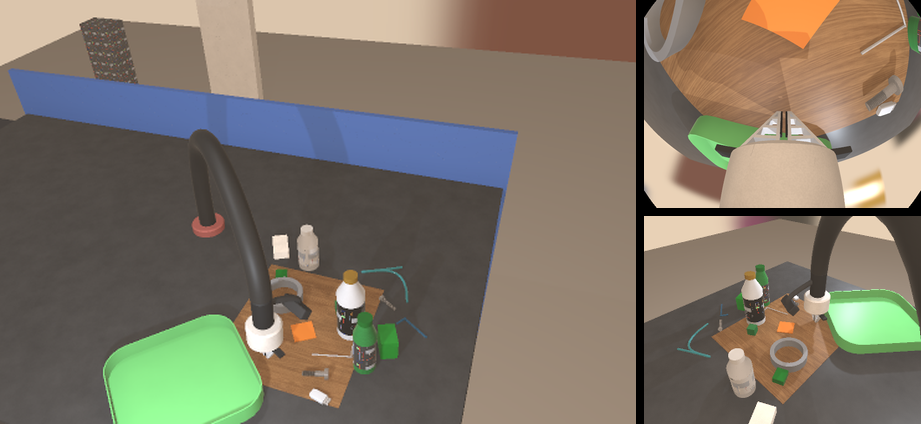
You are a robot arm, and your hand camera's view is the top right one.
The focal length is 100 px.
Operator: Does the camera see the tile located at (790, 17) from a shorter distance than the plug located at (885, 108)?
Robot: yep
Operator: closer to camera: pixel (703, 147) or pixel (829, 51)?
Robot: pixel (829, 51)
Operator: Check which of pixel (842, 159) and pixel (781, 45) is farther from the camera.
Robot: pixel (842, 159)
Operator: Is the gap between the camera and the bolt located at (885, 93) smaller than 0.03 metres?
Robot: nope
